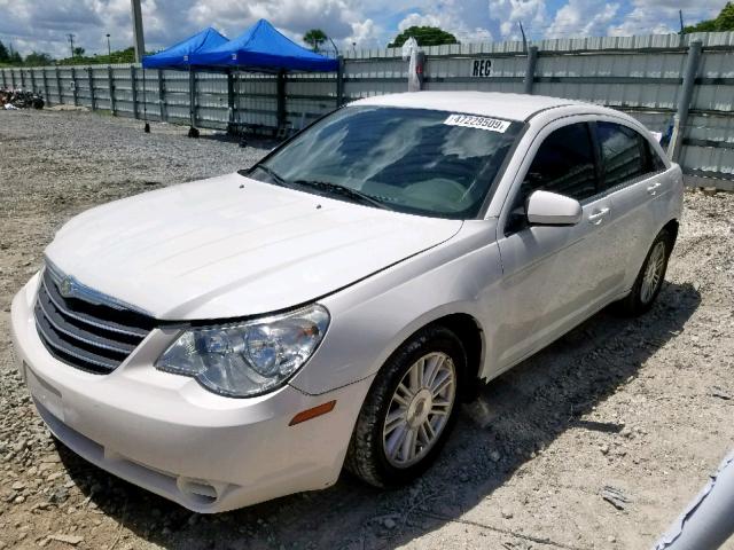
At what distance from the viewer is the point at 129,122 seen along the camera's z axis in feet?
76.9

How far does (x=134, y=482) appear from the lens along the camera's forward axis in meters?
2.14

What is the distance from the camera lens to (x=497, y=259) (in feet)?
9.03

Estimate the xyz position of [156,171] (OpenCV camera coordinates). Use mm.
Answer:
(-3503, -1728, 10070)

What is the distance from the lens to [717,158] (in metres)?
9.19

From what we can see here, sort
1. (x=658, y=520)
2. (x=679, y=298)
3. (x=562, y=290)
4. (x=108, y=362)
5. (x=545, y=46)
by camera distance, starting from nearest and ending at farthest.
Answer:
1. (x=108, y=362)
2. (x=658, y=520)
3. (x=562, y=290)
4. (x=679, y=298)
5. (x=545, y=46)

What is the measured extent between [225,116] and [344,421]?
62.0ft

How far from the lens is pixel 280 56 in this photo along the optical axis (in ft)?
49.3

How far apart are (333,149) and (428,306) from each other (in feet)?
4.89

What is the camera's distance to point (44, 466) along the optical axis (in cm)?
262

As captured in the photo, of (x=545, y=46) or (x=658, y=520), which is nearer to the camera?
(x=658, y=520)

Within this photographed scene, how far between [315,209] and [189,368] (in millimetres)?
1134

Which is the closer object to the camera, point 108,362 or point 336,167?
point 108,362

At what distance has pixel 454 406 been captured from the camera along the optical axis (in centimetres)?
282

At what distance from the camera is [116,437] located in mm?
2047

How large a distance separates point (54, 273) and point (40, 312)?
18 centimetres

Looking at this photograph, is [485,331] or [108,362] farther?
[485,331]

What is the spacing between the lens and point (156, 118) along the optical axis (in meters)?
23.6

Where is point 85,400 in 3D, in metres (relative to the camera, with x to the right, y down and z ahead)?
(-0.97, 0.43, 2.08)

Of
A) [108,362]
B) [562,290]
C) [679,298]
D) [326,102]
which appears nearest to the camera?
[108,362]

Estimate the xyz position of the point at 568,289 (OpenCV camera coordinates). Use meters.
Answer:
(1.12, 0.08, 3.37)

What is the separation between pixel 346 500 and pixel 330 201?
4.59 ft

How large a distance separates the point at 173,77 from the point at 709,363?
21702 mm
